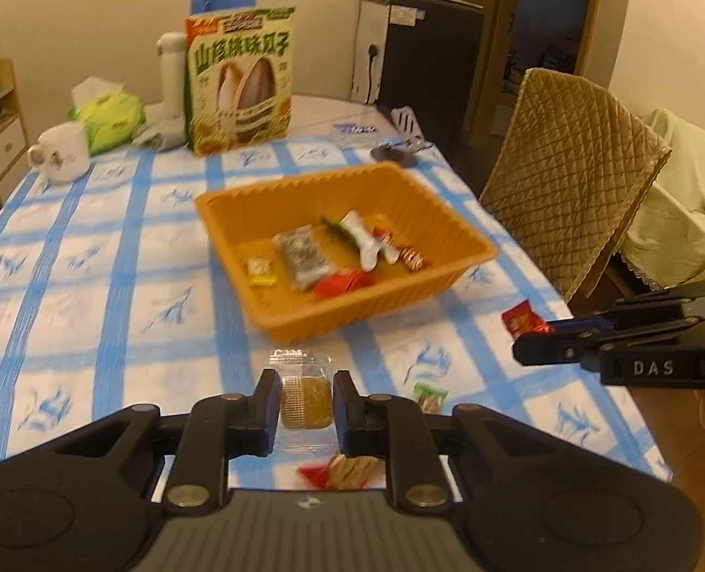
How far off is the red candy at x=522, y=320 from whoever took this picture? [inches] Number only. 9.2
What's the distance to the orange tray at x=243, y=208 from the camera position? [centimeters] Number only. 45.0
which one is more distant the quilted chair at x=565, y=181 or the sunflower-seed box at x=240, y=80 quilted chair
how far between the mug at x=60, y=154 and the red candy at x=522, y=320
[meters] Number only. 0.663
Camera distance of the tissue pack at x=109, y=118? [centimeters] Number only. 60.5
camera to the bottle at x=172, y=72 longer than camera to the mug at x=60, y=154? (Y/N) Y
